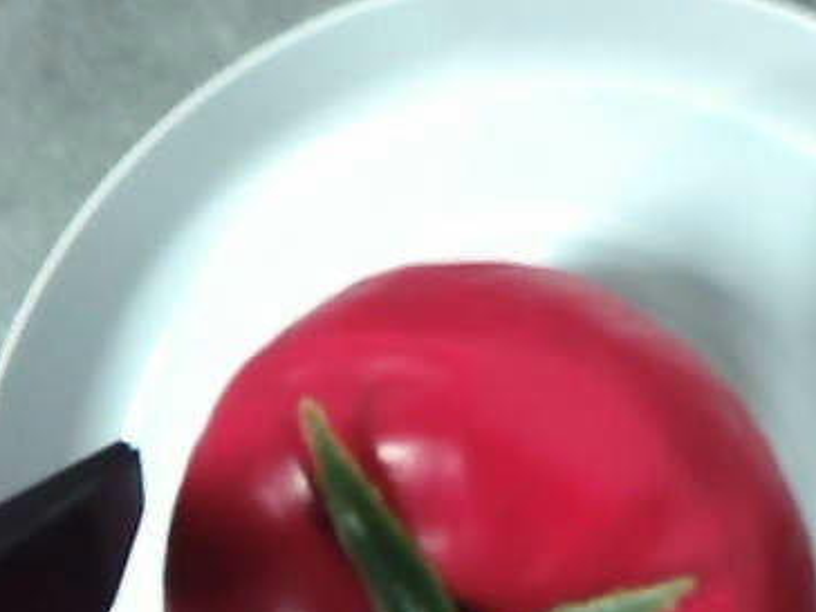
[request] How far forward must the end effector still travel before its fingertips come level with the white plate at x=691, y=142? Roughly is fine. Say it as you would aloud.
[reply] five centimetres
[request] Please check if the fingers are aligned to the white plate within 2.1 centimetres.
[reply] no
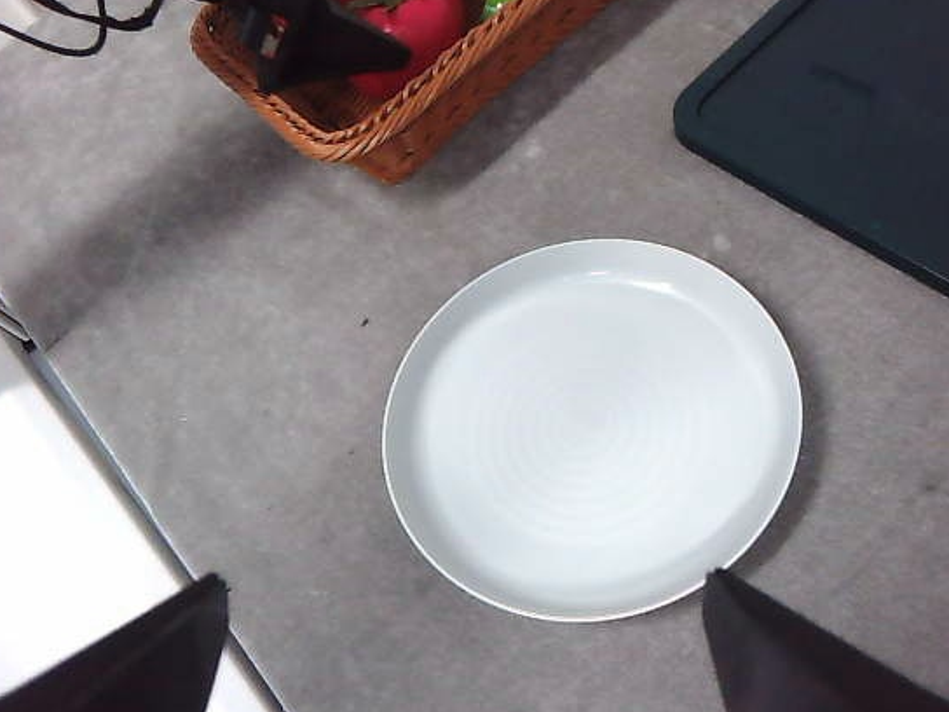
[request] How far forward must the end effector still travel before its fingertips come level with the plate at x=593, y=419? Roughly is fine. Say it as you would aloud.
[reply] twenty-three centimetres
